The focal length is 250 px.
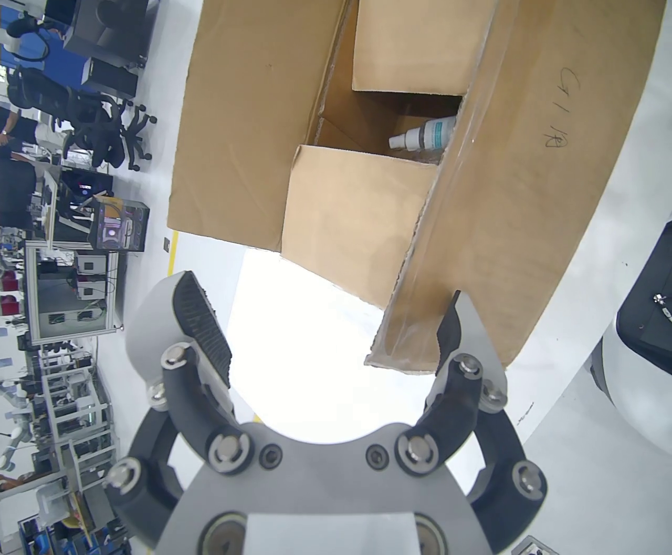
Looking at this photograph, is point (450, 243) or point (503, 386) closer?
point (503, 386)

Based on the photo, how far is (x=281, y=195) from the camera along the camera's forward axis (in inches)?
10.46

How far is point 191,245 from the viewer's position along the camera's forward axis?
76.99 inches

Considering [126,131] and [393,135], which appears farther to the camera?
[126,131]

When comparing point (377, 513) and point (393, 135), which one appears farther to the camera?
point (393, 135)

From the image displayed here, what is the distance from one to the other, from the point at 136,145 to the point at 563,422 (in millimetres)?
3482

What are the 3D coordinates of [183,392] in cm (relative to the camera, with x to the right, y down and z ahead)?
(-4.2, 3.3, 7.1)

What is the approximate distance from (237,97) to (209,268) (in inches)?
69.73

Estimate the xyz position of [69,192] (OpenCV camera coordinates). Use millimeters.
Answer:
(-2607, -882, 2351)

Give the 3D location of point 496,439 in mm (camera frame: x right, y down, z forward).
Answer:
(51, 48, 72)

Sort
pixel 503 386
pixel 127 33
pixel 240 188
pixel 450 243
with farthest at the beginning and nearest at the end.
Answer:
pixel 127 33 → pixel 240 188 → pixel 450 243 → pixel 503 386

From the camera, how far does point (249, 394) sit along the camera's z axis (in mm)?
612

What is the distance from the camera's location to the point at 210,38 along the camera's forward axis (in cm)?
19.7

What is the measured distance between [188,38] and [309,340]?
2.72 metres

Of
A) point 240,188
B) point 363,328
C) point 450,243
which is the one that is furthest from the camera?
point 363,328

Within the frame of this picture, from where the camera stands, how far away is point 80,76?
7.925 feet

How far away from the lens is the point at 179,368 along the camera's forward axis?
7.8 cm

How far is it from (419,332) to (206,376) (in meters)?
0.11

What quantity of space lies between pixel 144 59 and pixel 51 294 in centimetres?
271.3

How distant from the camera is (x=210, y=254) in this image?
1.80 meters

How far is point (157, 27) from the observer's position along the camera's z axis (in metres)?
2.26

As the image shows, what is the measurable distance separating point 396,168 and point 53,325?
3952 mm

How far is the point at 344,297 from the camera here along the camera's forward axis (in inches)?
17.21
